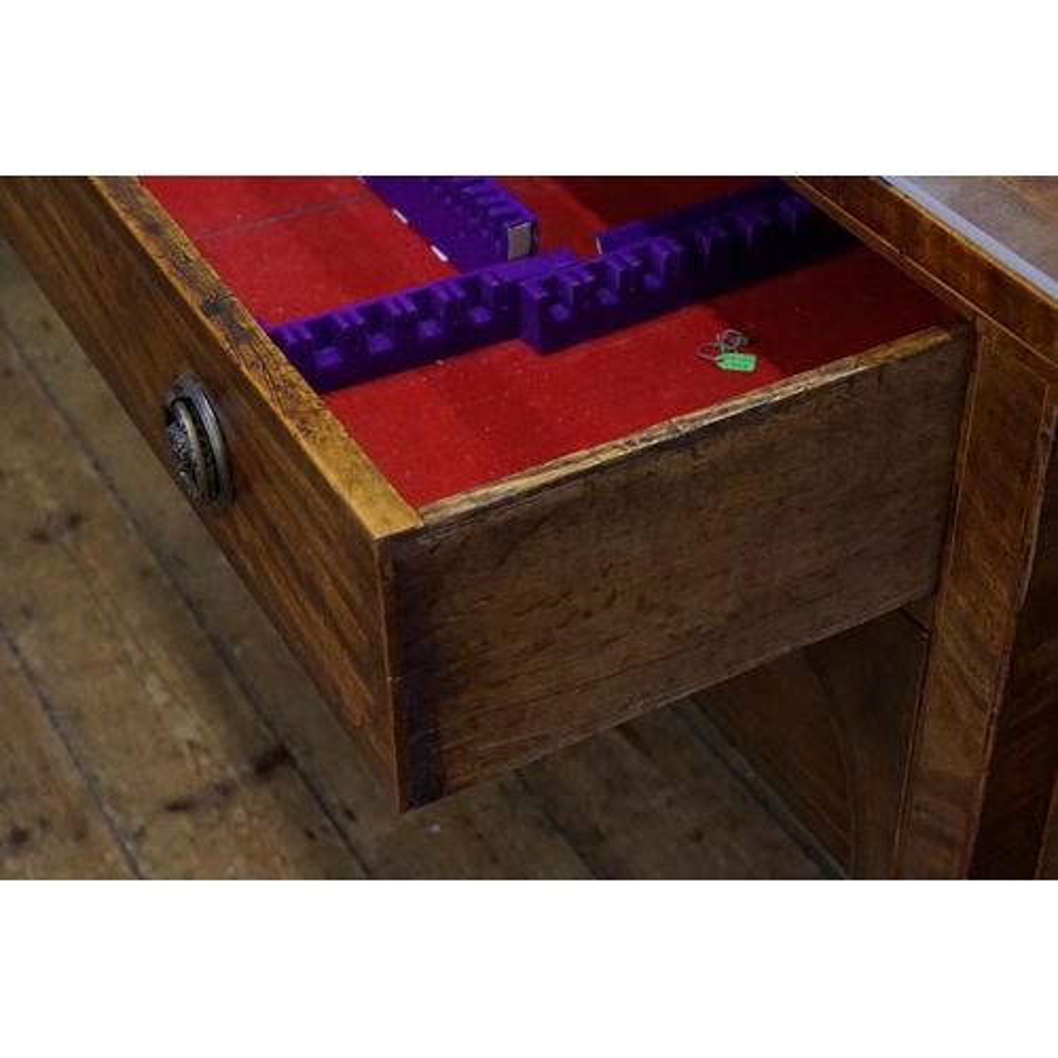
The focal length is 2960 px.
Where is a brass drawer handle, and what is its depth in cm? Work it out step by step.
Position in the image: (195, 443)
Edge pixels: (176, 379), (219, 506)
Span in pixels = √((219 − 176)² + (506 − 379)²) = 134 px
Real span ≈ 7.1 cm
Depth = focal length × real span ÷ span in pixels = 2960 × 7.1 ÷ 134 = 156.8 cm
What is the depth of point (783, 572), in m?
1.534
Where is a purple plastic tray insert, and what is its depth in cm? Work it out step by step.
Position in the image: (411, 324)
Edge pixels: (290, 360), (576, 259)
Span in pixels = √((576 − 290)² + (360 − 259)²) = 303 px
Real span ≈ 16.3 cm
Depth = focal length × real span ÷ span in pixels = 2960 × 16.3 ÷ 303 = 159.2 cm
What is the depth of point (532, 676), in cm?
148.0
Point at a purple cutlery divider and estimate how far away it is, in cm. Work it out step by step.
Position in the image: (678, 263)
Edge pixels: (521, 314), (826, 216)
Span in pixels = √((826 − 521)² + (314 − 216)²) = 320 px
Real span ≈ 17.6 cm
Depth = focal length × real span ÷ span in pixels = 2960 × 17.6 ÷ 320 = 162.8 cm
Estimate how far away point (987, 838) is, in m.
1.716
